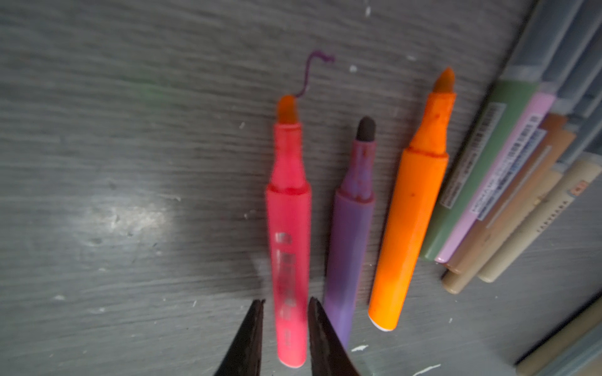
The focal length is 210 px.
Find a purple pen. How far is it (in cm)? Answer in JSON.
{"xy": [354, 195], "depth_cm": 7.7}
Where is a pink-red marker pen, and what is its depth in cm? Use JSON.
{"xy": [289, 190], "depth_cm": 6.7}
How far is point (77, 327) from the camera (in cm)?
8.4
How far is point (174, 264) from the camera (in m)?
0.083
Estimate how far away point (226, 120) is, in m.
0.065
